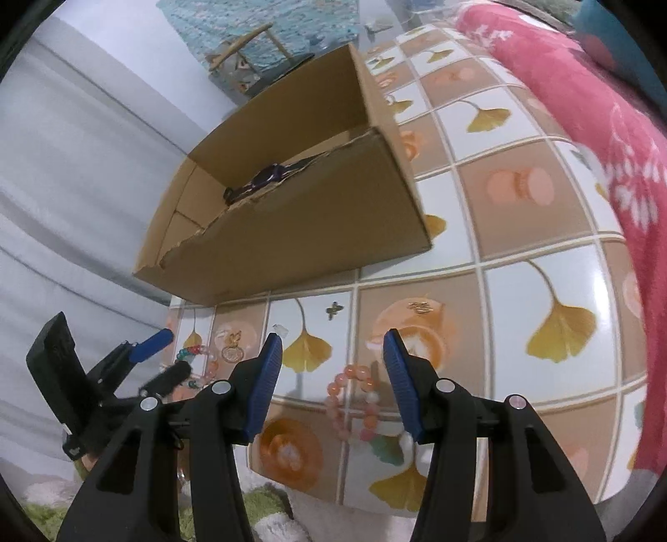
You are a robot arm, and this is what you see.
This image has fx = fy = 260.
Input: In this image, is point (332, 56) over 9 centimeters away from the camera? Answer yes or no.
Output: Yes.
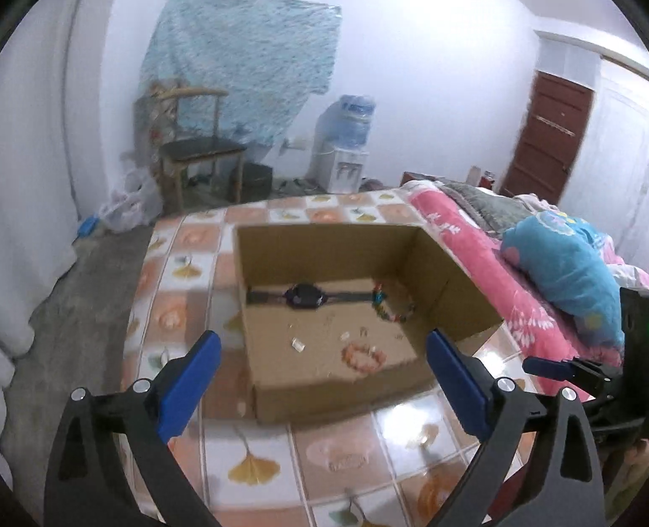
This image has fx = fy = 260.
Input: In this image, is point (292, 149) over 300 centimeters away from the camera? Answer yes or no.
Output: No.
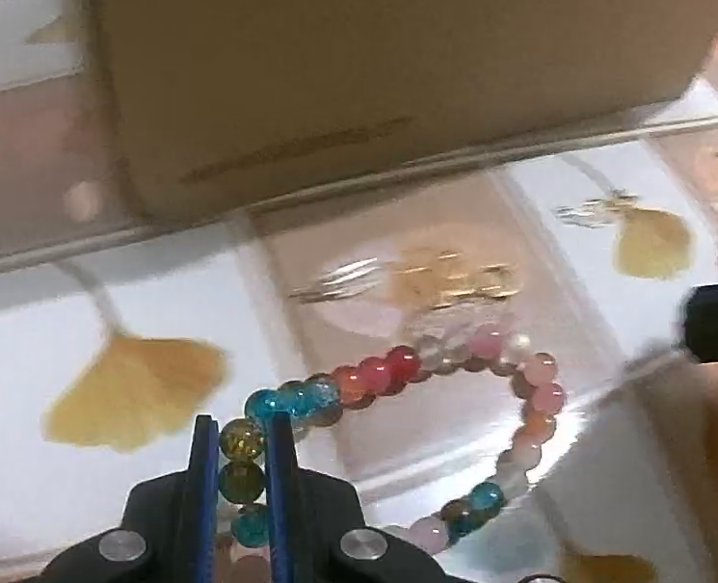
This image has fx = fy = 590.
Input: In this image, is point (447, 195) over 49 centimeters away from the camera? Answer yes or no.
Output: No.
